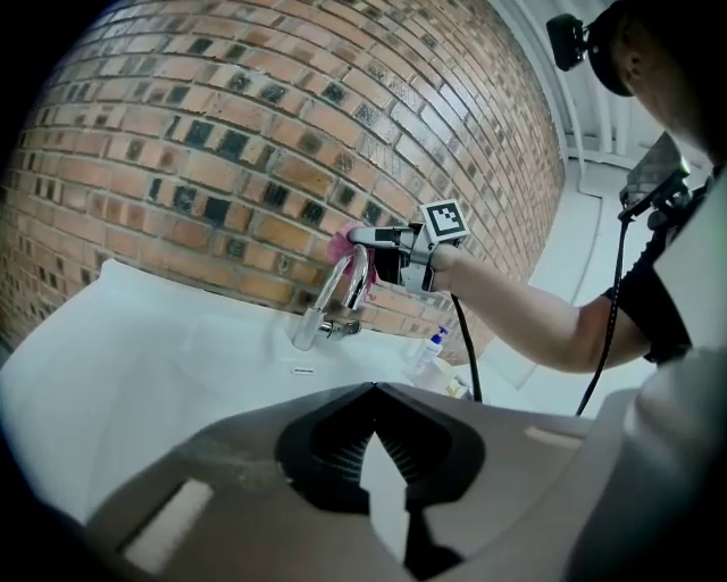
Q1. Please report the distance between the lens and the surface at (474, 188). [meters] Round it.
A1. The depth is 0.44 m.

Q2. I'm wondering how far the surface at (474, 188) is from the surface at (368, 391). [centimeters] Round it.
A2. About 63 cm apart.

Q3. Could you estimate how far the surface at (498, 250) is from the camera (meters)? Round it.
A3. I'd estimate 0.63 m.

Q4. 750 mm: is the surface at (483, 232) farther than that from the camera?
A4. no

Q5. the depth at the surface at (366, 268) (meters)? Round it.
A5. Roughly 0.22 m from the viewpoint.

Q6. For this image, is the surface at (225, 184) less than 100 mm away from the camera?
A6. no

